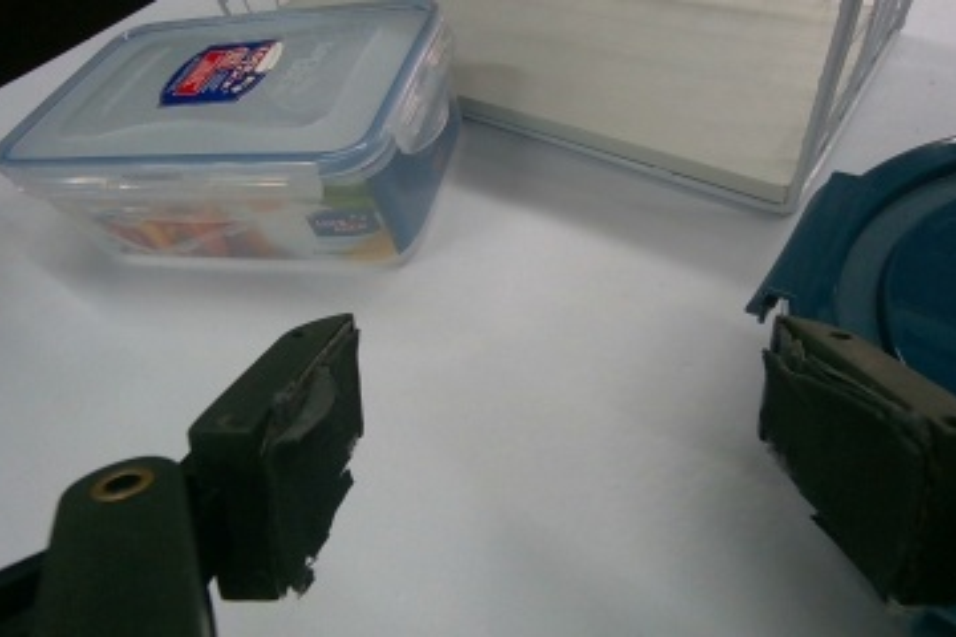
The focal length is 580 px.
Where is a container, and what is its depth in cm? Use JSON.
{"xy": [245, 139], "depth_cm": 22.7}
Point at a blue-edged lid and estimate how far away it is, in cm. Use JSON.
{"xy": [274, 86], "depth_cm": 24.6}
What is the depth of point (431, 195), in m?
0.277
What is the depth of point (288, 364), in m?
0.080
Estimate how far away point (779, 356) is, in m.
0.094
